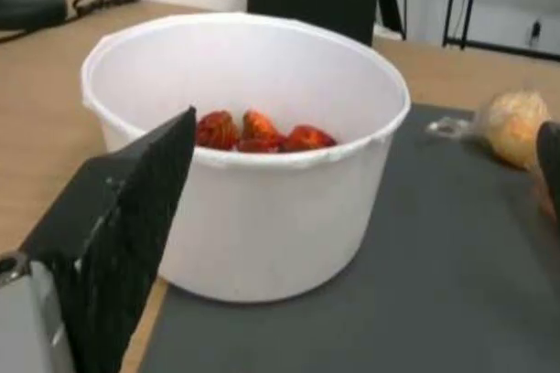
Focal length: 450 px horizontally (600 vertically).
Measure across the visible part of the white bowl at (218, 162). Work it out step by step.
Physical size: about 21.8 cm
Edges: (175, 283), (271, 18)
Size in pixels = sqrt((271 - 175)^2 + (283 - 18)^2) = 282 px
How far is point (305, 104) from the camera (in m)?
0.423
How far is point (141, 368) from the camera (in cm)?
24.2
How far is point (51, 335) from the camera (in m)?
0.069
